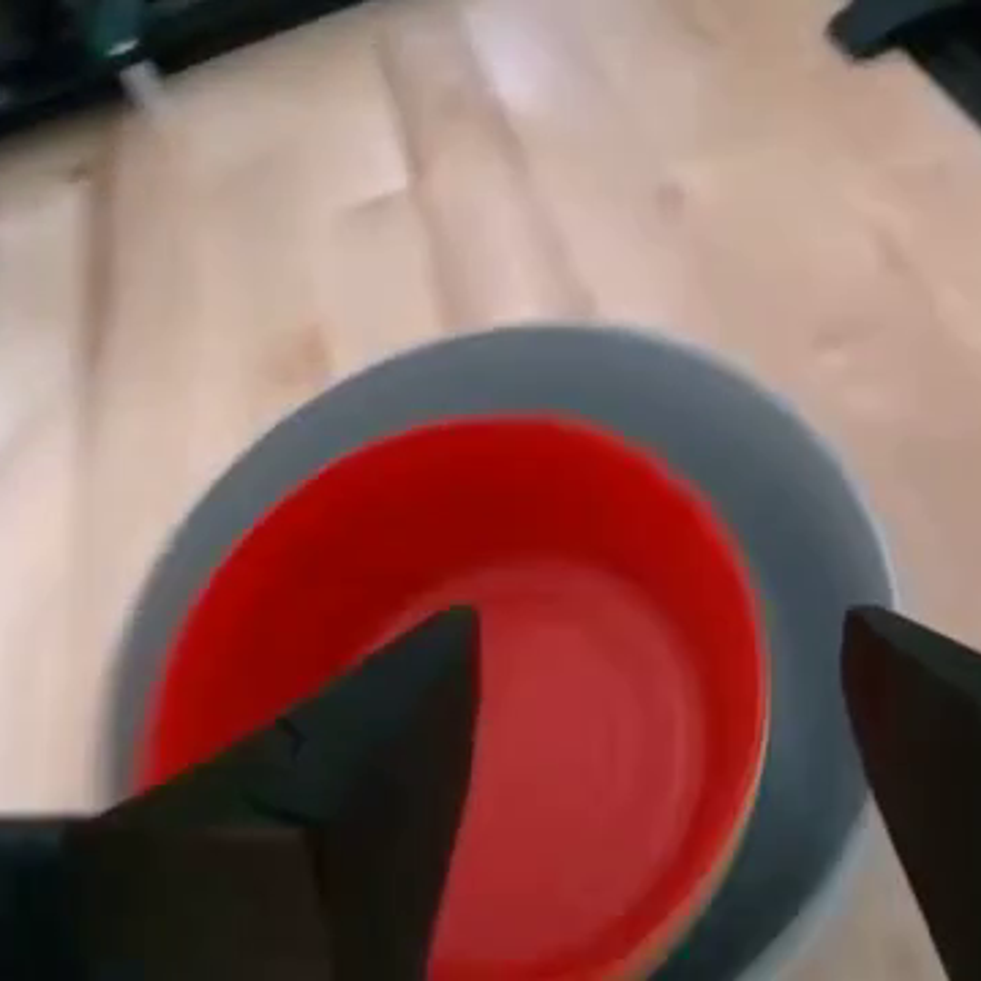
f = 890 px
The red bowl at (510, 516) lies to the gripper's left.
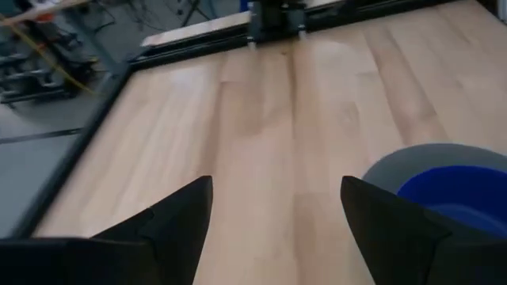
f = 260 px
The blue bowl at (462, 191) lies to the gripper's right.
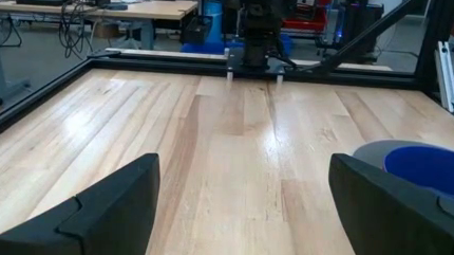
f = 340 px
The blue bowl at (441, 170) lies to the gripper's right.
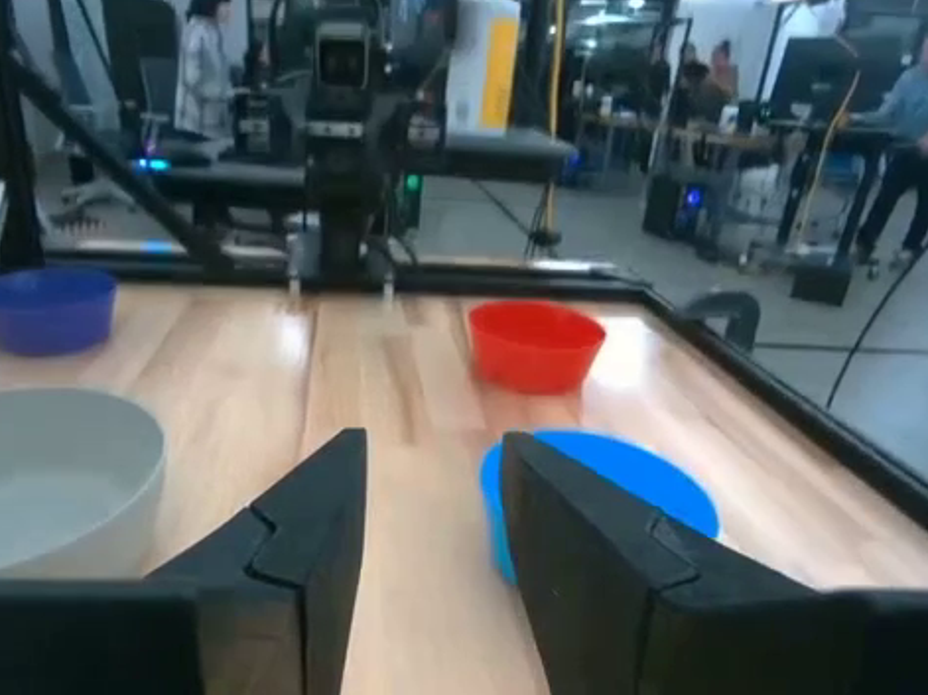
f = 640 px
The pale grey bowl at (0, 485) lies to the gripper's left.
